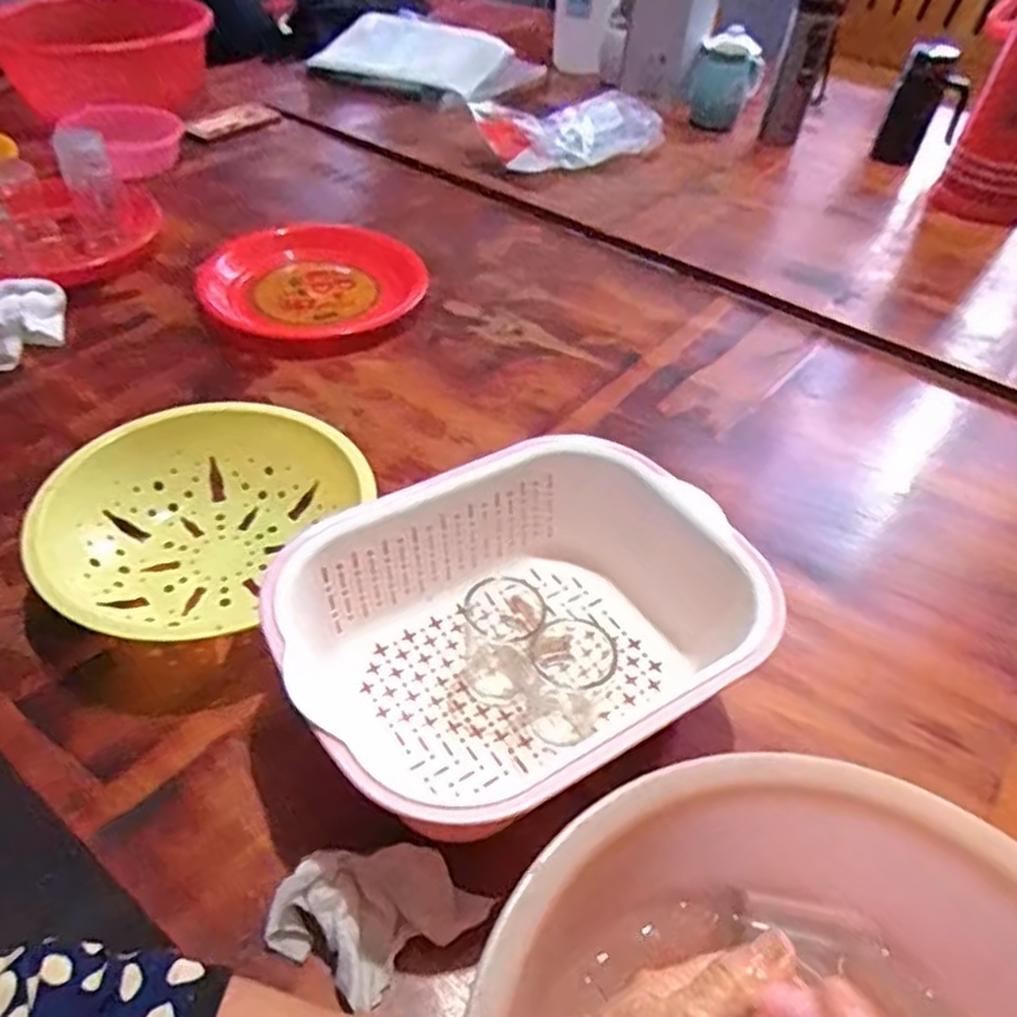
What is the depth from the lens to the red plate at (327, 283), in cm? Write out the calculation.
Opposite edges: (194, 280), (430, 280)
Physical size across the view ≈ 28.0 cm
Size in the image = 430 − 194 = 236 px
Focal length ≈ 770 px
Distance = focal length × physical size ÷ size in the image = 770 × 28.0 ÷ 236 = 91.4 cm
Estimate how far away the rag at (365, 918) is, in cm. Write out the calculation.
Opposite edges: (445, 861), (336, 990)
Physical size across the view ≈ 9.7 cm
Size in the image = √((445 − 336)² + (990 − 861)²) = 169 px
Distance = focal length × physical size ÷ size in the image = 770 × 9.7 ÷ 169 = 44.2 cm
